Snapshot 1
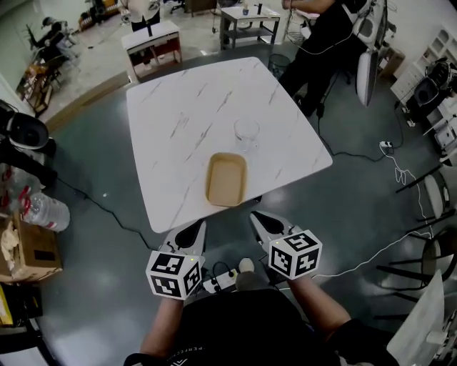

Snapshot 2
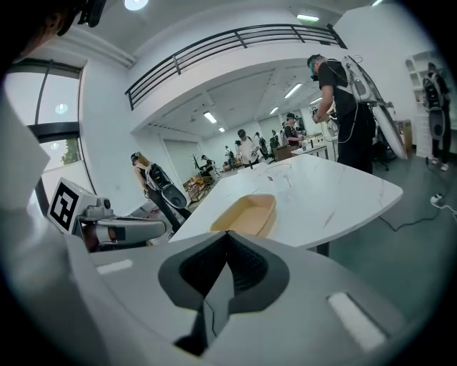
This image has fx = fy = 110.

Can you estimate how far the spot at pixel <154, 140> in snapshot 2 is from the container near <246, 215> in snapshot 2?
It comes to 377 cm.

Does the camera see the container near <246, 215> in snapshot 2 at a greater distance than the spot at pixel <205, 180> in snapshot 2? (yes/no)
no

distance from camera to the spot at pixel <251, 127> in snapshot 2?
506 cm, roughly.

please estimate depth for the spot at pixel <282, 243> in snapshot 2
Around 18 cm.

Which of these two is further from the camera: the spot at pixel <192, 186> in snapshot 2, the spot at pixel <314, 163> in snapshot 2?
The spot at pixel <192, 186> in snapshot 2.

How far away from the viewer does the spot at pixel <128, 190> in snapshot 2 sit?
The camera is 177 cm from the spot at pixel <128, 190> in snapshot 2.

